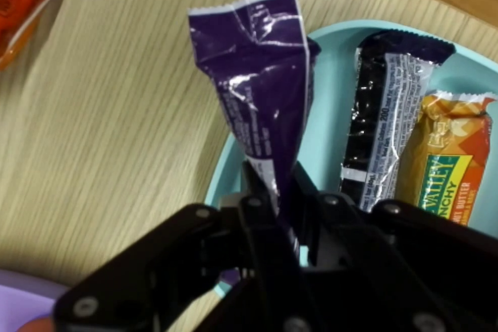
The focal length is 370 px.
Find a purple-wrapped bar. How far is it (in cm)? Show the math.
Location: (260, 74)
Endpoints: (240, 0), (284, 191)
Span in the image = sqrt((284 - 240)^2 + (191 - 0)^2) = 196 px
Real span: about 7.2 cm
Distance from the camera = focal length * real span / span in the image = 370 * 7.2 / 196 = 13.6 cm
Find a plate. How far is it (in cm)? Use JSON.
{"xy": [328, 100], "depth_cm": 22.4}
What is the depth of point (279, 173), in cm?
14.1
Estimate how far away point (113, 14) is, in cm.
20.6
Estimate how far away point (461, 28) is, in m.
0.216
